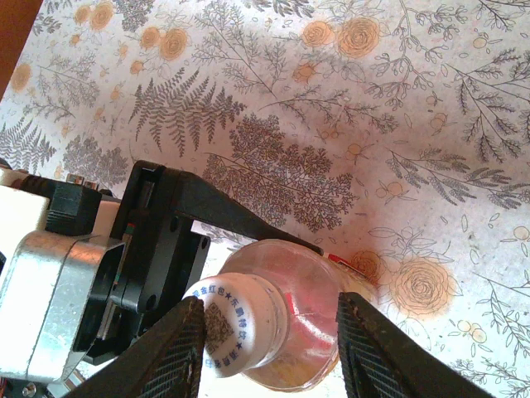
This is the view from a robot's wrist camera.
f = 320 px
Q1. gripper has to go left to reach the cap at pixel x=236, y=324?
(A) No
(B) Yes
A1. (B) Yes

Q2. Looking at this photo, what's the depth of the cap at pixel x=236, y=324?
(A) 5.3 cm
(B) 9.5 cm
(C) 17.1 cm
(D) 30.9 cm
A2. (B) 9.5 cm

